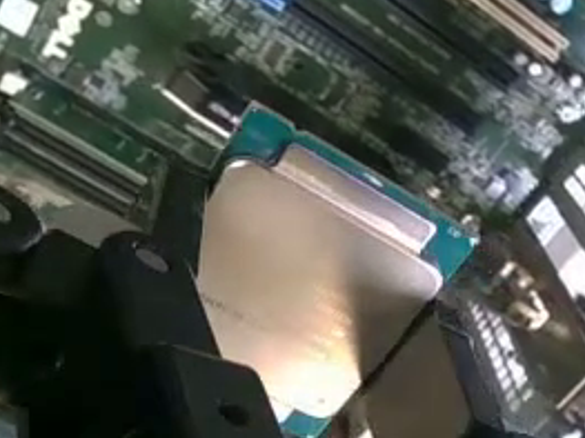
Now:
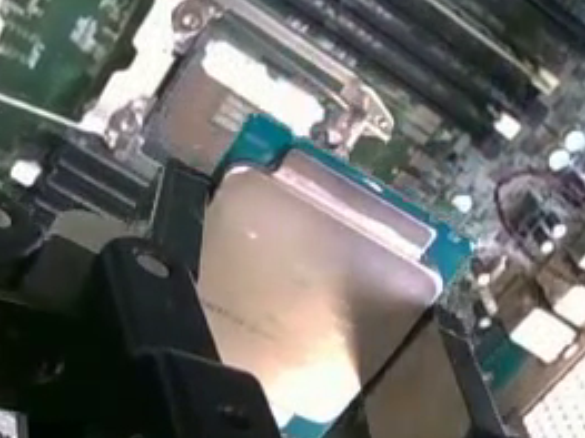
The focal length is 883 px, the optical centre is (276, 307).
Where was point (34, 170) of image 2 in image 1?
out of view
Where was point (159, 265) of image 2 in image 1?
on the gripper
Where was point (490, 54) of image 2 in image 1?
hidden
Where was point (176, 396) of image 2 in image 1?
on the gripper
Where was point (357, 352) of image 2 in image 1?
moved
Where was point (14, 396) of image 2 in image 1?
on the gripper
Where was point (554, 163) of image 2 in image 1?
hidden
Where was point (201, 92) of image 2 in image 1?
hidden
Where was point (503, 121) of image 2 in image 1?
hidden
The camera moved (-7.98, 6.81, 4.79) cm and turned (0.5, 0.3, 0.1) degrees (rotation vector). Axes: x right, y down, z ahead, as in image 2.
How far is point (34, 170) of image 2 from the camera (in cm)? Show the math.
In image 1: out of view, so can't triangulate
Depth: about 33.2 cm
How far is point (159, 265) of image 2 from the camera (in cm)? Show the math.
In image 1: it moves with the camera, so can't triangulate
Depth: about 11.1 cm
